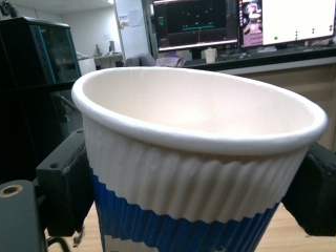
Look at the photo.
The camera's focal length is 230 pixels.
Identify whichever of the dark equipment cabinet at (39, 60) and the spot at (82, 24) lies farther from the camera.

spot at (82, 24)

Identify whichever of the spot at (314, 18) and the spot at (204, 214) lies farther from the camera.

spot at (314, 18)

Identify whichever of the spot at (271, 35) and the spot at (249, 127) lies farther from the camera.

spot at (271, 35)

